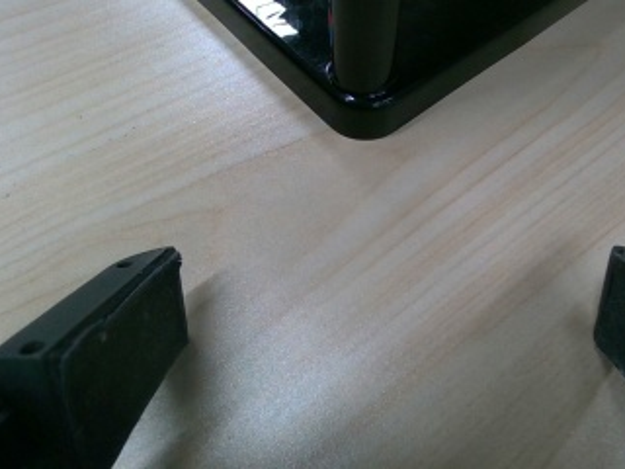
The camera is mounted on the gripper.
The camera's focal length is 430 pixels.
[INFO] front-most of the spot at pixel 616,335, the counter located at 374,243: the spot at pixel 616,335
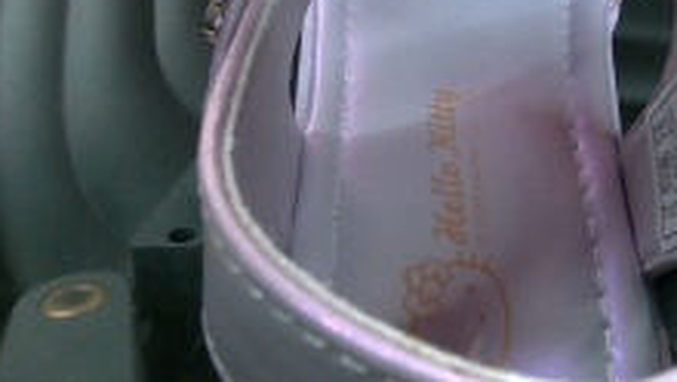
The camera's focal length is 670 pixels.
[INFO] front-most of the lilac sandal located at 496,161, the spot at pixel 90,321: the spot at pixel 90,321
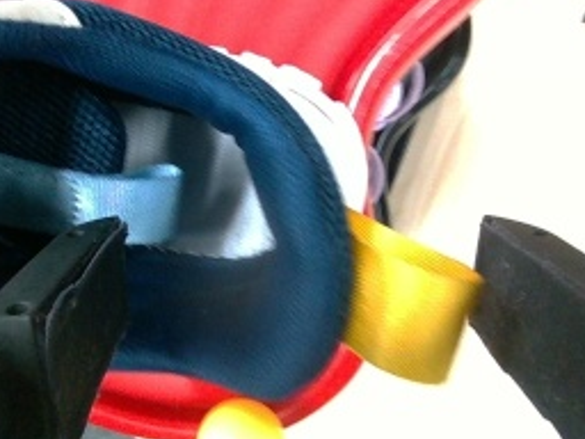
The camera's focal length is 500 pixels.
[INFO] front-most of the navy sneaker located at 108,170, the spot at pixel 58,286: the spot at pixel 58,286
